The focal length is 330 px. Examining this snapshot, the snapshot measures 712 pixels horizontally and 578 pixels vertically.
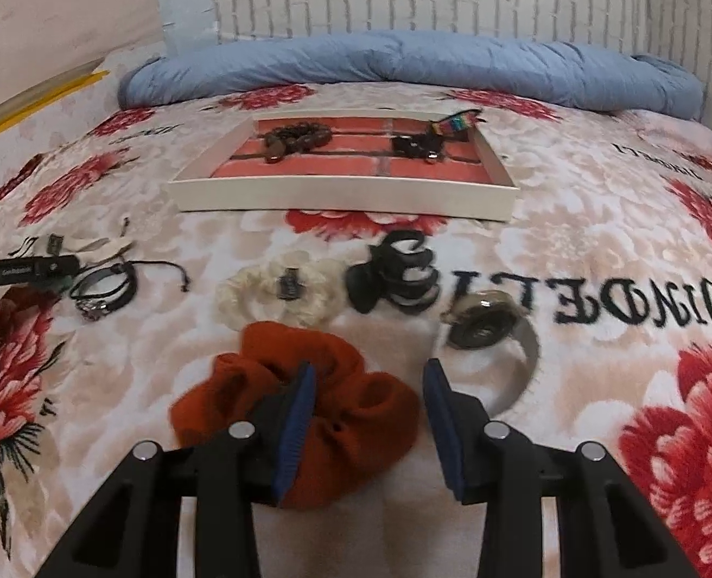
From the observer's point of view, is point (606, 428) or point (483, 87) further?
point (483, 87)

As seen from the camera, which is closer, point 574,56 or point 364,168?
point 364,168

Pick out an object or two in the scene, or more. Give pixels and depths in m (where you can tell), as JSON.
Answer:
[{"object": "rust-orange fabric scrunchie", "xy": [345, 412], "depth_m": 0.112}, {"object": "cream ruffled scrunchie", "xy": [258, 293], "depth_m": 0.200}, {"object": "brown bead bracelet", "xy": [290, 139]}, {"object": "fleece blanket", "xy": [610, 261], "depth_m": 0.222}, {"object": "rolled blue quilt", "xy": [420, 65], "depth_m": 0.726}, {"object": "rainbow-striped ring", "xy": [456, 123]}]

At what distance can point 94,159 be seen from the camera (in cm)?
53.6

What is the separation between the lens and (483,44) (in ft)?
2.346

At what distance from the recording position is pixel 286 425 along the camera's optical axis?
7.8 cm

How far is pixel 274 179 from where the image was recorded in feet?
0.891

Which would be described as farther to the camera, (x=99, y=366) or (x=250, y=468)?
(x=99, y=366)

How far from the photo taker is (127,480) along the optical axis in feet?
0.170

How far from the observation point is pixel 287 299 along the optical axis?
0.627 ft

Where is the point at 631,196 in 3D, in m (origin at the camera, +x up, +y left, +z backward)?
(0.116, -0.352, -0.308)

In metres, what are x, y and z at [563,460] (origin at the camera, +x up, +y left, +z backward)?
(-0.042, -0.049, -0.061)

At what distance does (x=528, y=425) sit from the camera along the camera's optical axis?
136mm

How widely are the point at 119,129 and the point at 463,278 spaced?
1099 millimetres

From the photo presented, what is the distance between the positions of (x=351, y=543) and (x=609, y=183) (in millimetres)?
467

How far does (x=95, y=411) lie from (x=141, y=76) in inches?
49.43

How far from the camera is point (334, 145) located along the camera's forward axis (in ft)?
1.343

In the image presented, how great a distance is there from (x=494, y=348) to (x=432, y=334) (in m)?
0.037
